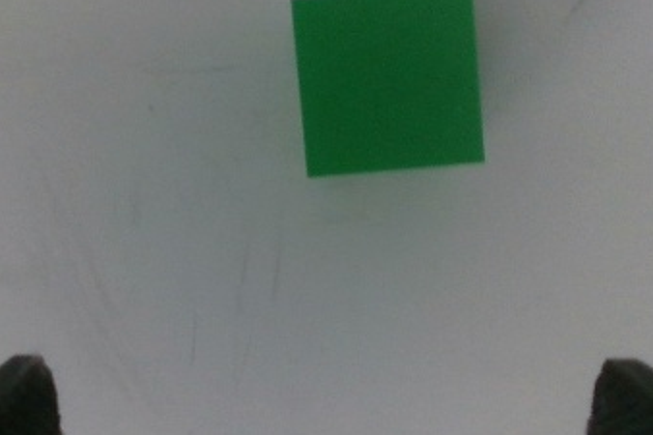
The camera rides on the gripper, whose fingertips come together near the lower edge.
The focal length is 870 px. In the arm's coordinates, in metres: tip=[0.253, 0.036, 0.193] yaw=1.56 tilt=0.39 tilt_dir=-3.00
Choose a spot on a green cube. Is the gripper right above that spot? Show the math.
Green cube: at (383, 41)
Spot straight below the gripper: (324, 310)
Error right in the image ~ 0.016 m
Error up in the image ~ 0.076 m
Image right, in the arm's axes = (cos(yaw), sin(yaw)) = (cos(1.56), sin(1.56)) = (0.011, 1.000)
Image up, in the arm's axes = (-sin(yaw), cos(yaw)) = (-1.000, 0.011)
Move = error right * image right + error up * image up = 0.016 * (0.011, 1.000) + 0.076 * (-1.000, 0.011) = (-0.076, 0.017) m
Goal = tip + move = (0.253, 0.036) + (-0.076, 0.017) = (0.177, 0.053) m
Distance to move = sqrt((-0.076)**2 + 0.017**2) = 0.078 m
Lined up (within 0.02 m)? 0.078 >= 0.02, so no
